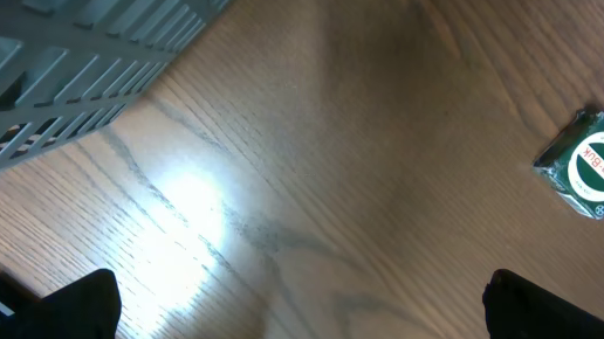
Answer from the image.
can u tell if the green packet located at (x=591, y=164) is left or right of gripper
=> Right.
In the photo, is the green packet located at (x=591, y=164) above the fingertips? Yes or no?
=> Yes.
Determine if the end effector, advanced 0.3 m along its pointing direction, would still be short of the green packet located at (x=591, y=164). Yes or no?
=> No.
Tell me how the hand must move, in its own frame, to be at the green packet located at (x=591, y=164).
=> Right: 0.234 m, down: 0.064 m, forward: 0.198 m.
